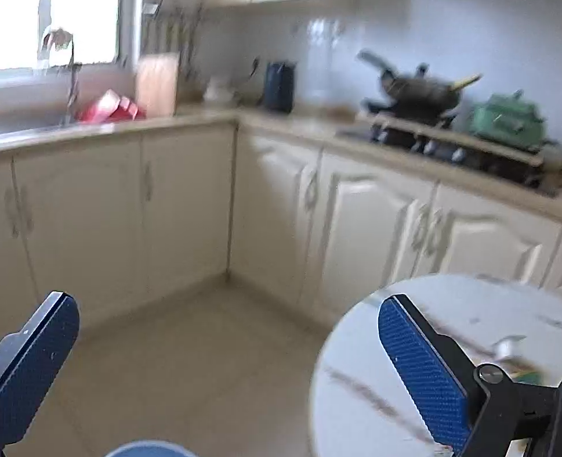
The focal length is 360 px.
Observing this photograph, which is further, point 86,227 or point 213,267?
point 213,267

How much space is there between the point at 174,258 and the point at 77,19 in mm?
1249

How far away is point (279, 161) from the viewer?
1.308m

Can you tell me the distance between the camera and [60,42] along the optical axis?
1.052m

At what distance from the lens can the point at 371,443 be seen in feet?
0.910

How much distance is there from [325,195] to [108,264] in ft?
2.589

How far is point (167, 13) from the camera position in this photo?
1.522 m

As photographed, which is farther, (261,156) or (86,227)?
(261,156)

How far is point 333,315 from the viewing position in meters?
1.369

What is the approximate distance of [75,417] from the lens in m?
0.918

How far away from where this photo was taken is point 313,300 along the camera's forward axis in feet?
4.642

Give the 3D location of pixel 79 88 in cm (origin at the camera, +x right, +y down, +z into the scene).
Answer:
(-84.2, -58.7, 126.0)

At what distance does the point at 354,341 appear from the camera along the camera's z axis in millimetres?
408

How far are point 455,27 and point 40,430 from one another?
7.171ft

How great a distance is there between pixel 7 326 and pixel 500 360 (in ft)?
4.183

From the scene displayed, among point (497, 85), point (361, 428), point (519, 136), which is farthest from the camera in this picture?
point (497, 85)

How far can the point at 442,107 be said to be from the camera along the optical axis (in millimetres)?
1113

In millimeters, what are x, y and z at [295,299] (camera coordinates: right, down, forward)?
(65, 297, 1480)

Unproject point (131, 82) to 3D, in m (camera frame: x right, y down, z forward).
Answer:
(-0.677, -0.673, 1.452)

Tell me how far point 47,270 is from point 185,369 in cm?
61.2

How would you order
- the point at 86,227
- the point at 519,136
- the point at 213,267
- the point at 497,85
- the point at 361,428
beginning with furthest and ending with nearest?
the point at 213,267 → the point at 497,85 → the point at 86,227 → the point at 519,136 → the point at 361,428

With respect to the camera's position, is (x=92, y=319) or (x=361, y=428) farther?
(x=92, y=319)

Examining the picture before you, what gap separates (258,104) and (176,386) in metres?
1.360
